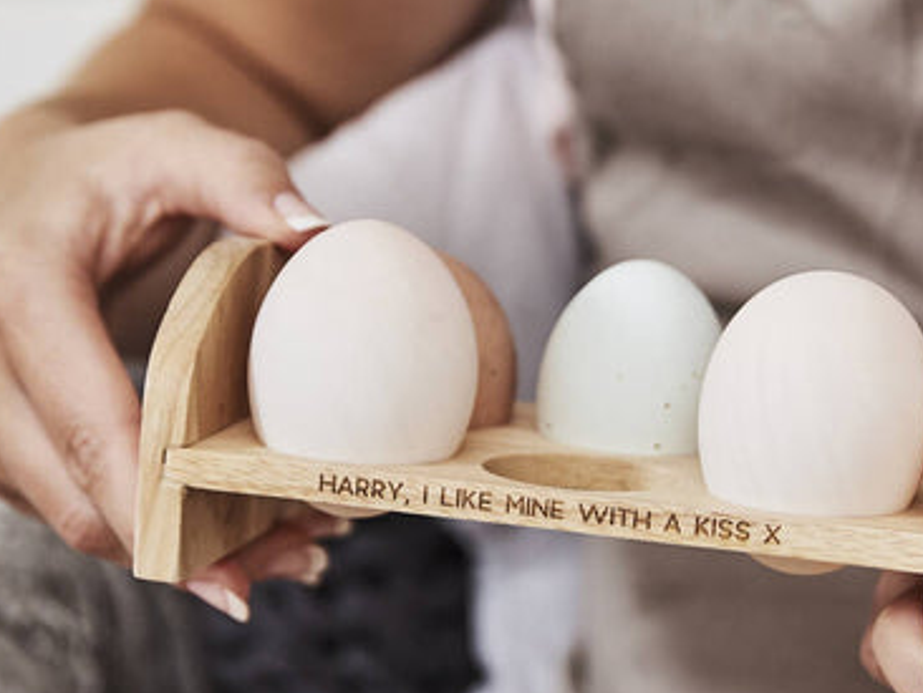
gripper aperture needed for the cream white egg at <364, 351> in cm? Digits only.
4.6
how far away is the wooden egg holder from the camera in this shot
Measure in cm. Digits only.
57.2
